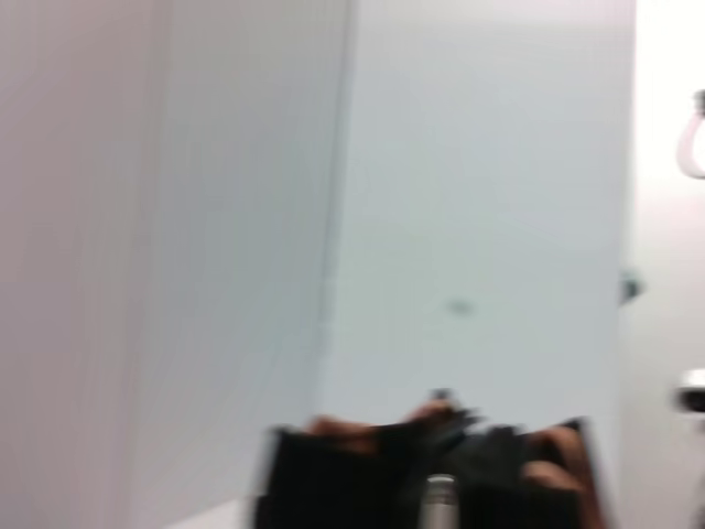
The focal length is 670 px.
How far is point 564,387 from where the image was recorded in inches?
33.93

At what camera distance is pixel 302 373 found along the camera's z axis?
3.086ft

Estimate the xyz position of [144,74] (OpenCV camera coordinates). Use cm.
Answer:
(-18.1, -17.5, 61.0)

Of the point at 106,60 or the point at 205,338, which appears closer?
the point at 106,60

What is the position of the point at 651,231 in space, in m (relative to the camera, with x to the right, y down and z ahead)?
(0.784, -0.091, 1.734)

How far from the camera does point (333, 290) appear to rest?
0.991 m

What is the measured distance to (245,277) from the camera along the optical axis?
78.6cm

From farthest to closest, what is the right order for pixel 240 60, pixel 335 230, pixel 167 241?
pixel 335 230 → pixel 240 60 → pixel 167 241

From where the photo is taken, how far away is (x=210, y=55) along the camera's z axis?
698mm

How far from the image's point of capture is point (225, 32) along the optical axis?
2.355ft

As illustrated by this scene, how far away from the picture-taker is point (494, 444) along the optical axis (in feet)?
1.065

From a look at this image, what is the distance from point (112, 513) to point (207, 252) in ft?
0.872

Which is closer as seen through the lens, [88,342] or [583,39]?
[88,342]

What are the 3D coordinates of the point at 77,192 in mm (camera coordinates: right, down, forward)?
(-217, -61, 549)

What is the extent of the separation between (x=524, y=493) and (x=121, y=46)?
50.1cm

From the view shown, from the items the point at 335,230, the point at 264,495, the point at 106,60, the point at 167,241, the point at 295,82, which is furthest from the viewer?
the point at 335,230

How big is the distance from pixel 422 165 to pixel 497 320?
24.1cm

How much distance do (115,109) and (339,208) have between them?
0.459 metres

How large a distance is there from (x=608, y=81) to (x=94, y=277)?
669mm

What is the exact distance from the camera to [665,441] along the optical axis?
160.4 centimetres

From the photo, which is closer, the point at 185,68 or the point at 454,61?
the point at 185,68

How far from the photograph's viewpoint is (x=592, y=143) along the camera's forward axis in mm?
869

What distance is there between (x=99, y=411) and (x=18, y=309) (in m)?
0.129
